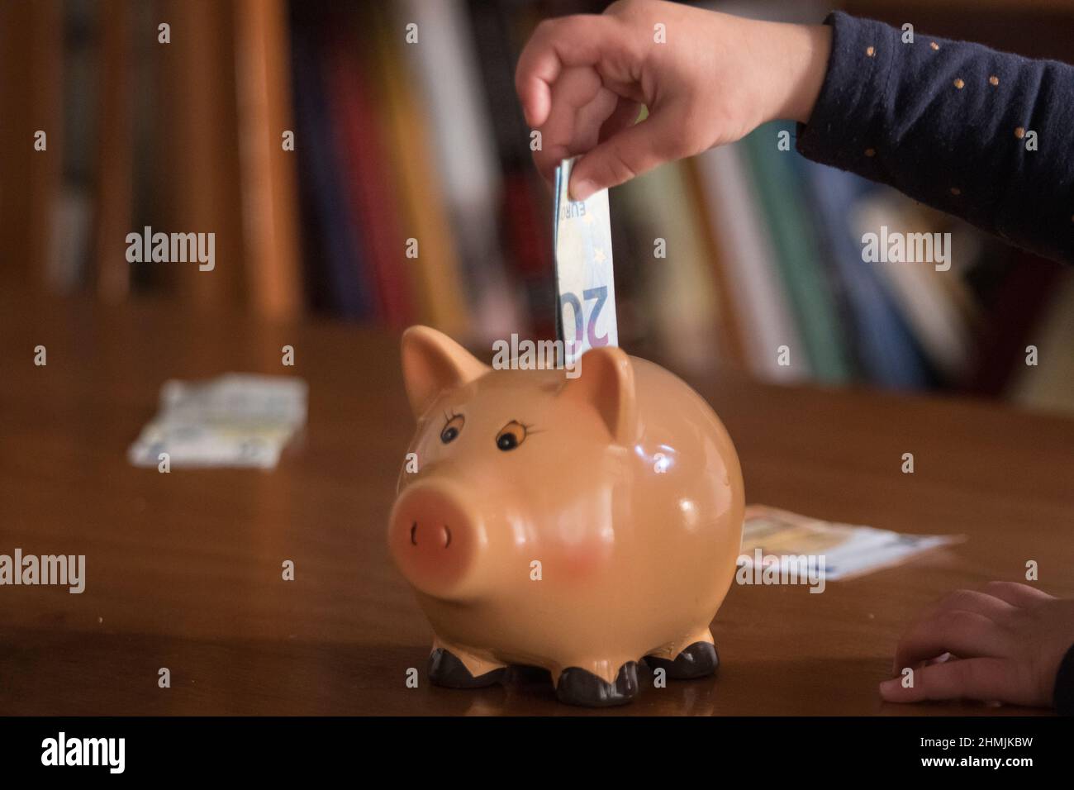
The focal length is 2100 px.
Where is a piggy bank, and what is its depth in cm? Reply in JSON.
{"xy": [565, 521], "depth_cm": 55.0}
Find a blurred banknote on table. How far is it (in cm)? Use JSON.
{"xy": [829, 542], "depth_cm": 72.0}
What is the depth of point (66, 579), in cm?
67.5
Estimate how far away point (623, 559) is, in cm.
55.5
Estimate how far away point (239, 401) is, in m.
0.939
